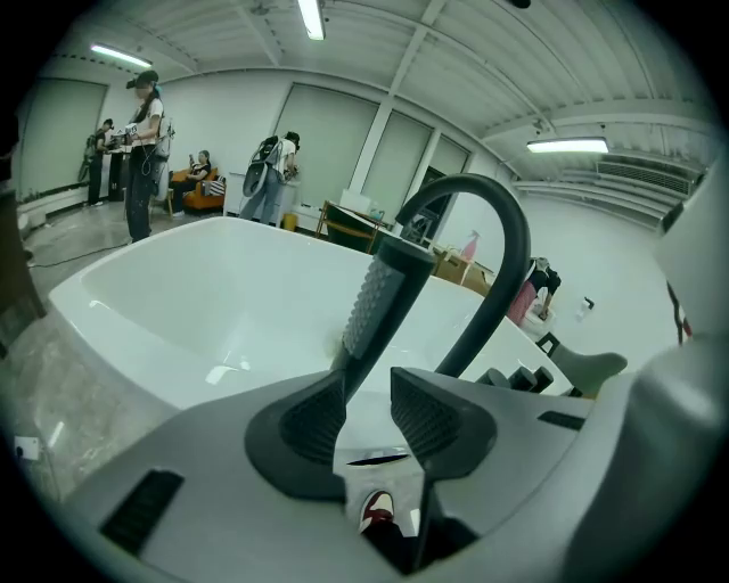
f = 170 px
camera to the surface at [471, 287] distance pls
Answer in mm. 2301 millimetres.
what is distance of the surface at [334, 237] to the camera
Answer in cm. 235.0 centimetres.
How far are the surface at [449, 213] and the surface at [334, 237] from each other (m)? 2.218 metres.
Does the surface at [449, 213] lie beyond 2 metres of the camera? Yes.
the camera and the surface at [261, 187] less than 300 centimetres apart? Yes.
